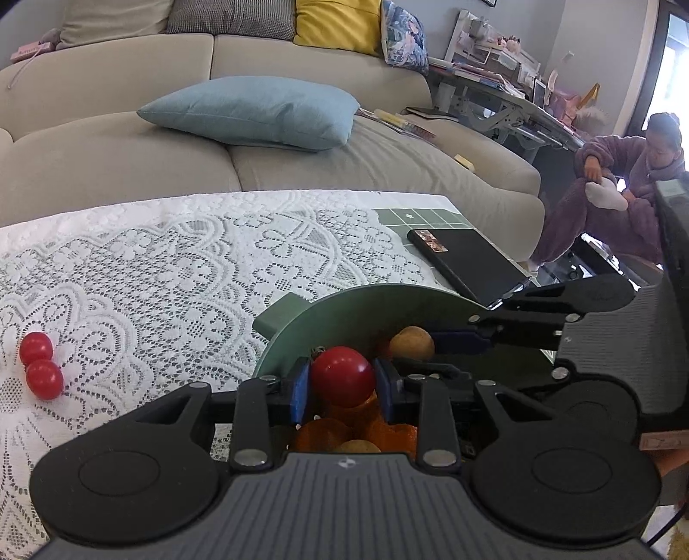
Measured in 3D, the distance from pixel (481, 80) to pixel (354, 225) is 111.5 centimeters.
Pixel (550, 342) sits 14.1 centimeters from the camera.
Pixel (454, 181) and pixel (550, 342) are 69.0 centimeters apart.
